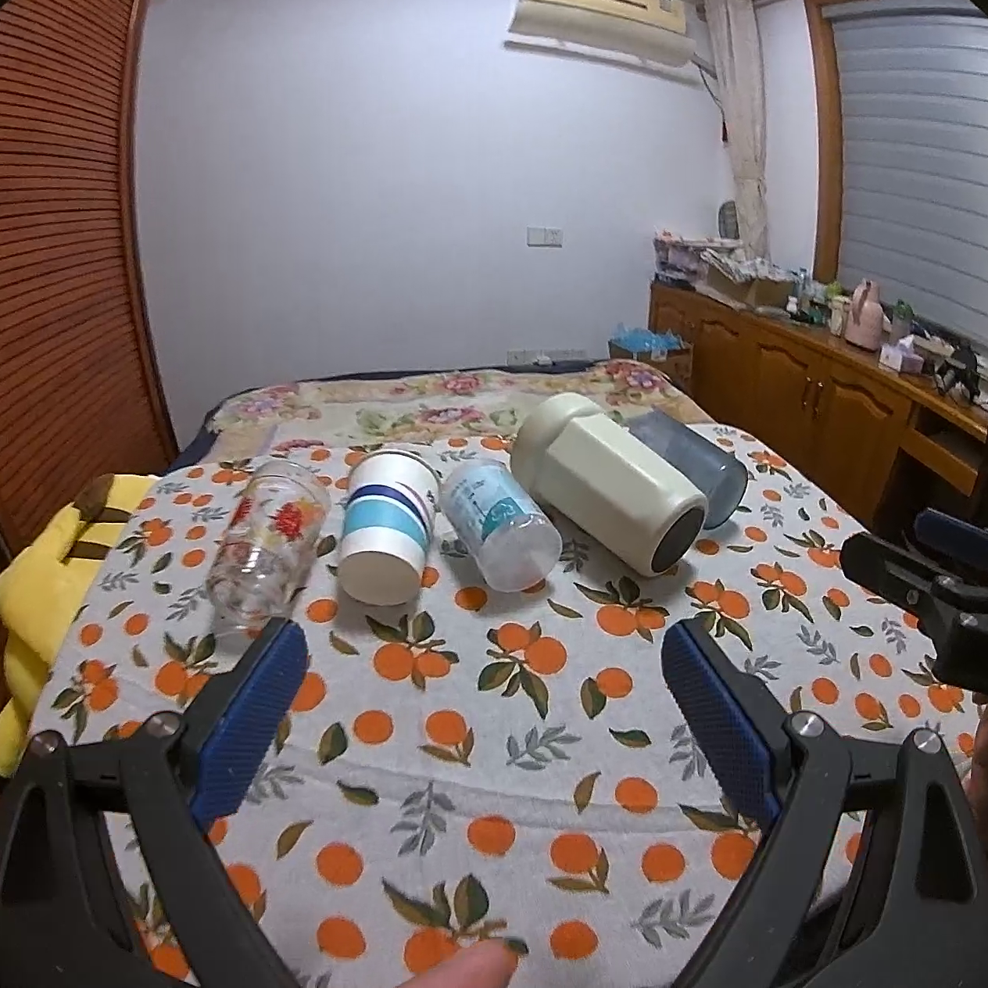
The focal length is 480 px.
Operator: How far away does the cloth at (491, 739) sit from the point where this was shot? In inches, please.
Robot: 8.5
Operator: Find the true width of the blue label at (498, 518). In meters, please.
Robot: 0.052
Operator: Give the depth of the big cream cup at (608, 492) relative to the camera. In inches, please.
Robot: 12.0
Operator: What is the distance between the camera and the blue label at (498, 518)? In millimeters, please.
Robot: 288
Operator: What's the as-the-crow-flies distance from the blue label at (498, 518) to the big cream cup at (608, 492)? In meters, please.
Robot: 0.075
